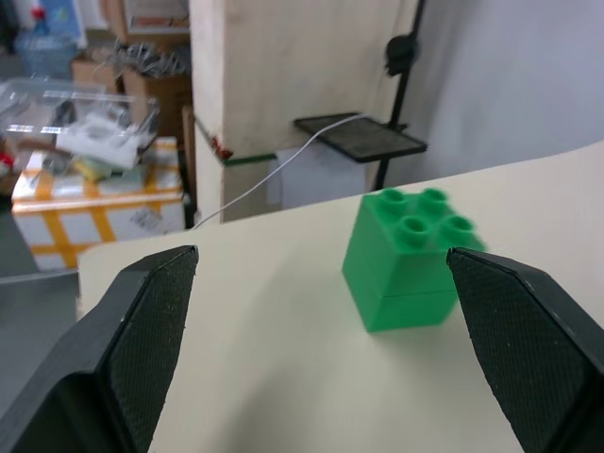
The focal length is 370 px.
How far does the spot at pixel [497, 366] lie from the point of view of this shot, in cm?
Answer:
8.0 centimetres.
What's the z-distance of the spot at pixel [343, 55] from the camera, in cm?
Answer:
79.2 centimetres.
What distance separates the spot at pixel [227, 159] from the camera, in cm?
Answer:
78.3 centimetres.
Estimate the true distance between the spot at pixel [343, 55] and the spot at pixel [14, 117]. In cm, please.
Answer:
86.6 centimetres.
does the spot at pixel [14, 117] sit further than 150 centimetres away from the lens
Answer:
No.
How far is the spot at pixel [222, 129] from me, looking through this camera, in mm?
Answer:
747 millimetres.
